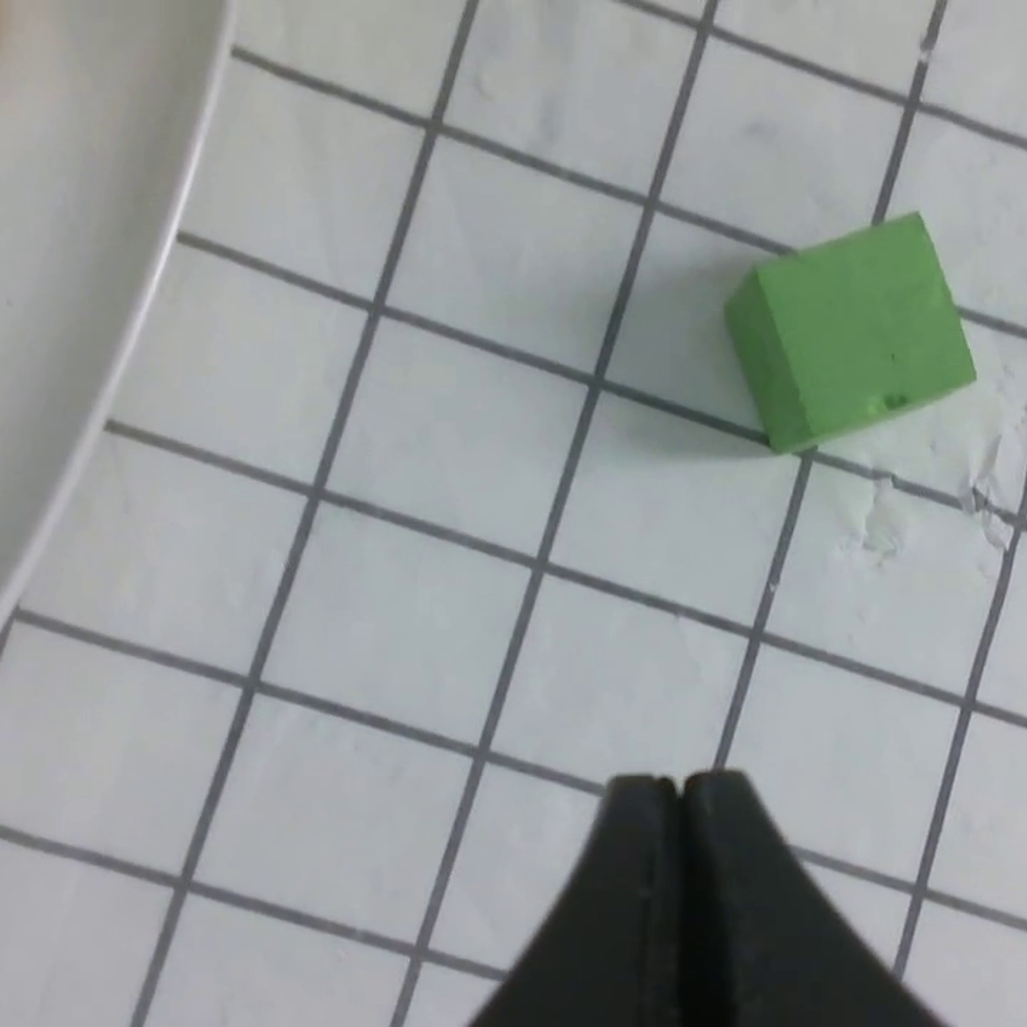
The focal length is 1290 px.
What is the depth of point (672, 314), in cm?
28.2
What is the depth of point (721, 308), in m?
0.28
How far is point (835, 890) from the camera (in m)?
0.28
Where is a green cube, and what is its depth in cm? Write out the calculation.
Location: (843, 323)
Edges: (744, 370), (950, 296)
Span in the image = √((950 - 744)² + (370 - 296)²) = 219 px
Real span ≈ 4.4 cm
Distance = focal length · real span / span in the image = 1290 · 4.4 / 219 = 25.9 cm
